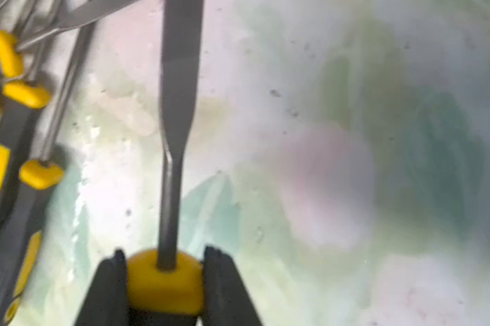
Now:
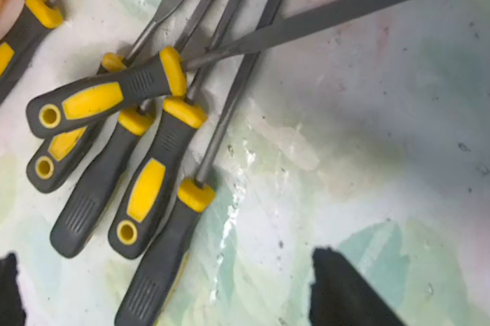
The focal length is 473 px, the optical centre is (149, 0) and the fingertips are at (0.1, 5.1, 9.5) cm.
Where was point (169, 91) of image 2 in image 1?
[3, 72]
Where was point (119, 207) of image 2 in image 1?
out of view
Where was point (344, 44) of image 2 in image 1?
[167, 11]
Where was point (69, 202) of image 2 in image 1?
out of view
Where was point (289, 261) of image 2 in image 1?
[137, 228]
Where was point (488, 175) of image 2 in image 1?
[297, 116]
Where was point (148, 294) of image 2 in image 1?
out of view
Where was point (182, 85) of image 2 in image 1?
[15, 66]
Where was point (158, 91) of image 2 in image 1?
out of view
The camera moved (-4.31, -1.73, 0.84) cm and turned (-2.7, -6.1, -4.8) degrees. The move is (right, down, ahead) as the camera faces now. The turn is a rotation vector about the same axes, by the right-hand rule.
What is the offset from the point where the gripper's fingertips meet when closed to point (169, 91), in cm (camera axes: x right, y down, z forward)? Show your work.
In image 1: (3, 72)
Lens distortion: small
Without the rotation = (3, 72) rotated by (2.7, 6.1, 4.8) degrees = (53, 38)
Shift in x = 53 - 169 = -116 px
Pixels from centre = 53 - 149 = -96 px
Depth = (focal length · move right - pixels from centre · move ahead) / shift = (473 · (-4.31) - (-96) · 0.84) / (-116) = (-2038.63 - (-80.64)) / (-116) = -1957.99 / (-116) = 16.9 cm
Right of the camera ≈ 0.7 cm
Down from the camera ≈ 3.0 cm
From the fingertips = (right, down, depth) - fingertips = (0.7, 3.0, 16.9) - (0.1, 5.1, 9.5) = (0.6, -2.1, 7.4) cm
Between the fingers? no
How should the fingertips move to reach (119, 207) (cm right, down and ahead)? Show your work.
In image 1: out of view, so can't triangulate
Depth ≈ 18.1 cm
Right of the camera ≈ -1.1 cm
Down from the camera ≈ 7.4 cm
From the fingertips = (right, down, depth) - fingertips = (-1.1, 7.4, 18.1) - (0.1, 5.1, 9.5) = (-1.2, 2.3, 8.6) cm
Between the fingers? no
